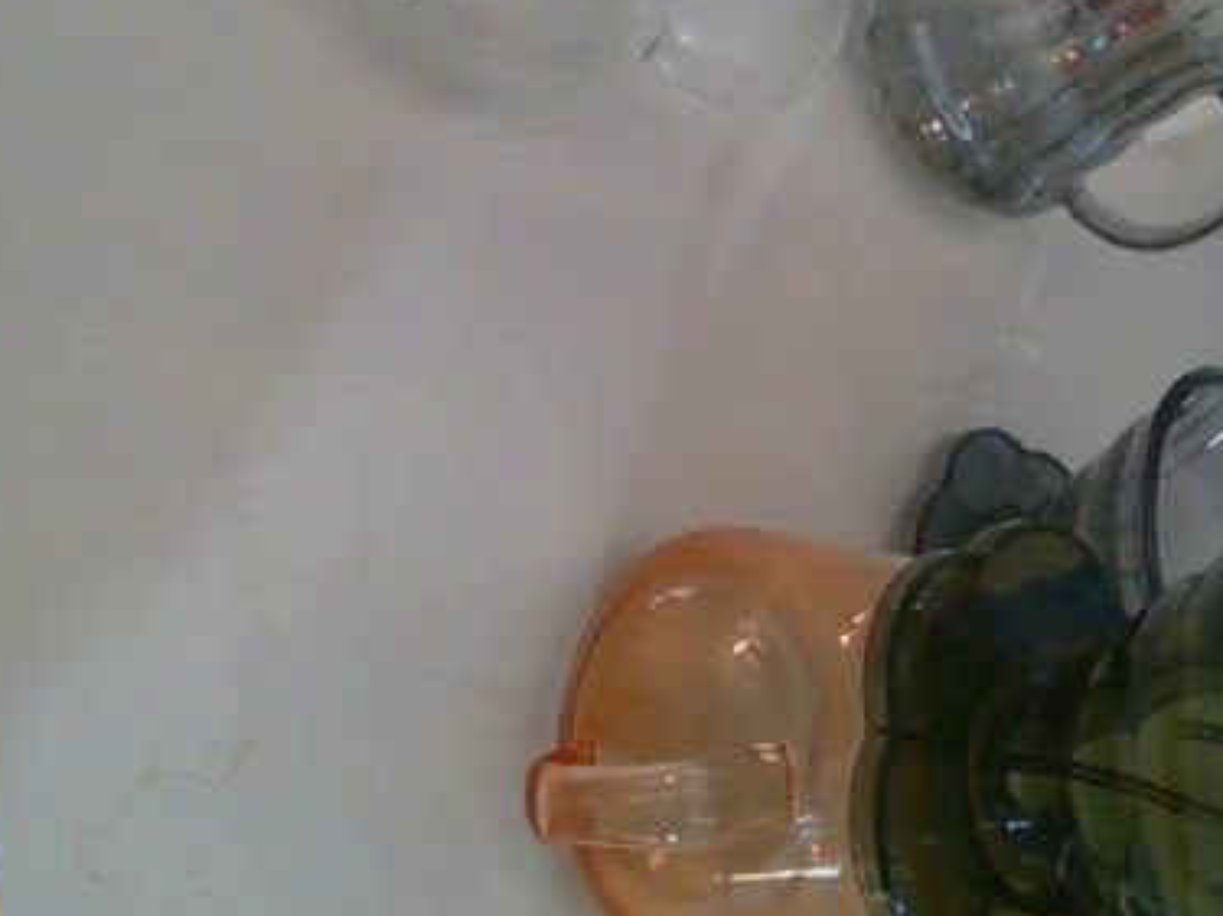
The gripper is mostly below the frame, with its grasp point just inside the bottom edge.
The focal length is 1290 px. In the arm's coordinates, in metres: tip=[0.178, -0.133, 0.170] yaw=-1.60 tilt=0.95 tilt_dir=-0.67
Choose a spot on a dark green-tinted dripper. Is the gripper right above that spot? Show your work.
Dark green-tinted dripper: at (1126, 761)
Spot straight below the gripper: (8, 804)
Offset right in the image ≈ 0.131 m
Offset up in the image ≈ 0.006 m
Image right, in the arm's axes = (cos(yaw), sin(yaw)) = (cos(-1.60), sin(-1.60)) = (-0.029, -1.000)
Image up, in the arm's axes = (-sin(yaw), cos(yaw)) = (1.000, -0.029)
Move = offset right × image right + offset up × image up = 0.131 × (-0.029, -1.000) + 0.006 × (1.000, -0.029) = (0.002, -0.131) m
New position = tip + move = (0.178, -0.133) + (0.002, -0.131) = (0.180, -0.264) m
Distance to move = √(0.002² + (-0.131)²) = 0.131 m
Lined up (within 0.02 m)? 0.131 ≥ 0.02, so no
